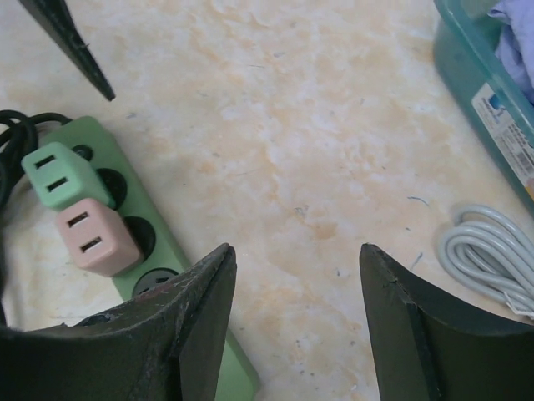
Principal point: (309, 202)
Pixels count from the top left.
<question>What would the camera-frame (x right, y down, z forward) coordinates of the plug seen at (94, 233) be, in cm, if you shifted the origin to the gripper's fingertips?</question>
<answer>-12.1, -0.3, 5.9</answer>
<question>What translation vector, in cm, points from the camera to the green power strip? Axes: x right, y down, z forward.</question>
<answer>-17.4, -5.2, 27.6</answer>
